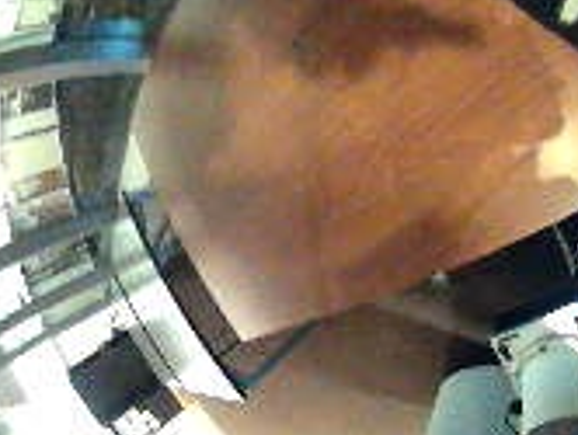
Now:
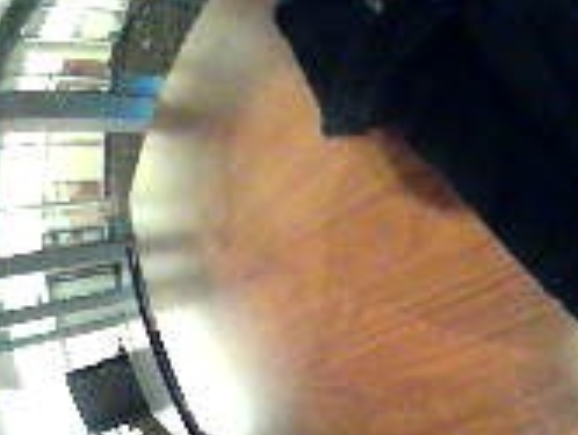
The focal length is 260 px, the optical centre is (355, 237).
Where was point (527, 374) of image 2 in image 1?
[573, 90]
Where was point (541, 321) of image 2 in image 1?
[570, 58]
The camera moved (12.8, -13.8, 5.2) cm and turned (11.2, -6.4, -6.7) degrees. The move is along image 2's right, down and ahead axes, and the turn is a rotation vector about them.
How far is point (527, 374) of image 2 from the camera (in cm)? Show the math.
Same point in image 1: (573, 90)
Lens distortion: too large to triangulate
Depth ≈ 10.5 cm
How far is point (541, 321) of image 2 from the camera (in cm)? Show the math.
Same point in image 1: (570, 58)
Lens distortion: too large to triangulate
Depth ≈ 10.1 cm
